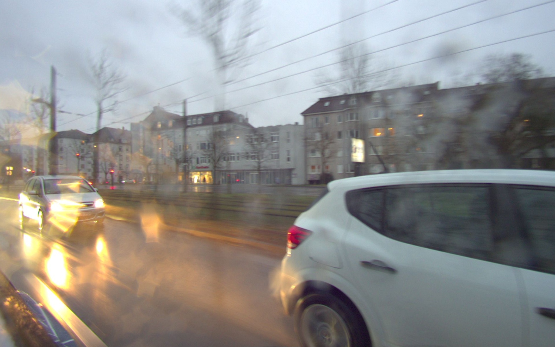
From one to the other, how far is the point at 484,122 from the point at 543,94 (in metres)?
3.78

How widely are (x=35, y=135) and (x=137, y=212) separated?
52.9 ft

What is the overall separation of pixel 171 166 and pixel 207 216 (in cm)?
6782

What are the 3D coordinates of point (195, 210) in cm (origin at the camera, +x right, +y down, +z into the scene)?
(-324, 155, 1202)

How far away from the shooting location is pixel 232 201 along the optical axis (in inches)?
668

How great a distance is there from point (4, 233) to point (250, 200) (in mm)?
11262

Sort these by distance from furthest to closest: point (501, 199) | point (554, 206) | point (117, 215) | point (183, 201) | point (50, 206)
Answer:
point (183, 201)
point (117, 215)
point (50, 206)
point (501, 199)
point (554, 206)

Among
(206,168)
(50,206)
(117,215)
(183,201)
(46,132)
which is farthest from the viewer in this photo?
(206,168)

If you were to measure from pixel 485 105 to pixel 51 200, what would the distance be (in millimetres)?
26627

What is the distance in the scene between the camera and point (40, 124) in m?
20.7

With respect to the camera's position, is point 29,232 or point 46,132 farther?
point 46,132

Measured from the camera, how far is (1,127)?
1040 inches

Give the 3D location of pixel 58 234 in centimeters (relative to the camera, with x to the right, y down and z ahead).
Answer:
(-678, 189, 911)

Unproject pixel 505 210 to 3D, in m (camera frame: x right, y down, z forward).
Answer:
(1.23, 0.19, 1.52)

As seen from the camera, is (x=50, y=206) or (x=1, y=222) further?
(x=1, y=222)

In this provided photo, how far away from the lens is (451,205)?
5.81 feet

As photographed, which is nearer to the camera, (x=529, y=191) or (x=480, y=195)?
(x=529, y=191)

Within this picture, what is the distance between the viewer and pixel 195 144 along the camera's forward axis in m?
70.1

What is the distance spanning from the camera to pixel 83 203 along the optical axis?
31.6 ft

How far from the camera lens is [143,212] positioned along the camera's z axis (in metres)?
10.9

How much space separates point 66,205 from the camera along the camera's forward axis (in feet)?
30.3

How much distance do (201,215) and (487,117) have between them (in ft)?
79.7

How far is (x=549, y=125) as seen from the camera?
23.6 meters
